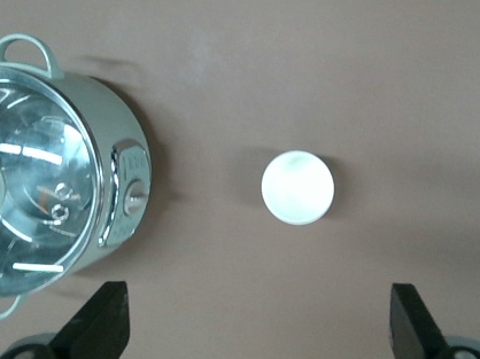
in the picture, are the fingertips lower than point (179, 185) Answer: Yes
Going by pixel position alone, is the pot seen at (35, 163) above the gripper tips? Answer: Yes
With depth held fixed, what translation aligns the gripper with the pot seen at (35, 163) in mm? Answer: Left 277 millimeters / up 5 millimeters
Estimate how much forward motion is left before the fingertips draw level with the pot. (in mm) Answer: 339 millimeters
